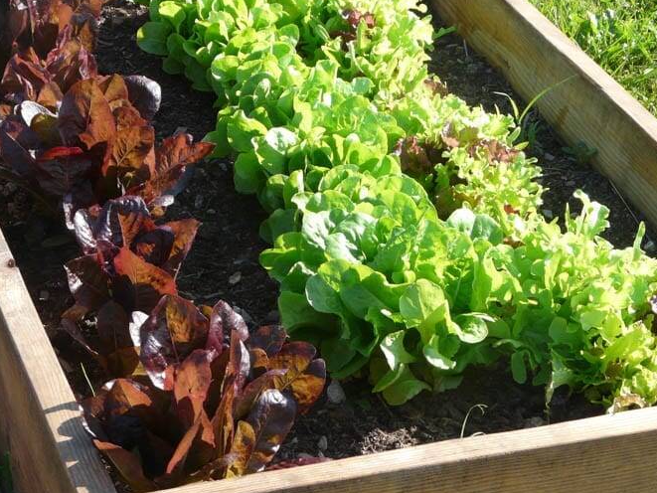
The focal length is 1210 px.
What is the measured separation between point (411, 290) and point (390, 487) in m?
0.44

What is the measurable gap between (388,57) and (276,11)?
0.42m

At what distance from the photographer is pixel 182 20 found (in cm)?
377

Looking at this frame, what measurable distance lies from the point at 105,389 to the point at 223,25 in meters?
1.63

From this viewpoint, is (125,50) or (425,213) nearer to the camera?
(425,213)

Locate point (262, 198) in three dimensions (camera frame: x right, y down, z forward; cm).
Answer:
(-16, -12, 300)

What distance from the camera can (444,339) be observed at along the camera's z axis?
241cm

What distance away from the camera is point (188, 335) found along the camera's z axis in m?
2.23

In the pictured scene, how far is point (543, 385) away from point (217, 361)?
740 mm

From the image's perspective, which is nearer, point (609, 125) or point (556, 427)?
point (556, 427)

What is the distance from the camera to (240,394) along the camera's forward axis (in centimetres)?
215

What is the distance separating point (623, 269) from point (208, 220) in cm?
112

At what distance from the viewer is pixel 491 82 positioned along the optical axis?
3.86 m

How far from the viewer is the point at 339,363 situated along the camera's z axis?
2.48 meters

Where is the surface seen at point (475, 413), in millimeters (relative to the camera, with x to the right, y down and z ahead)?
(302, 343, 2481)

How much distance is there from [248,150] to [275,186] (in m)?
0.17

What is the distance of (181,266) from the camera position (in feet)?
9.61

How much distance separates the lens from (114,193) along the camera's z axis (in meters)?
2.89

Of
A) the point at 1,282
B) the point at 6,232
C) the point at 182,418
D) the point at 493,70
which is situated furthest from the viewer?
the point at 493,70

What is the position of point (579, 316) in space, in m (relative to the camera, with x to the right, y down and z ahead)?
(0.50, 0.14, 2.39)

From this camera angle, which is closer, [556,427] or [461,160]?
[556,427]

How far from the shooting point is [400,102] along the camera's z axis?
3194 mm

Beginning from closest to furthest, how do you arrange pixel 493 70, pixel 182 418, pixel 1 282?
pixel 182 418
pixel 1 282
pixel 493 70
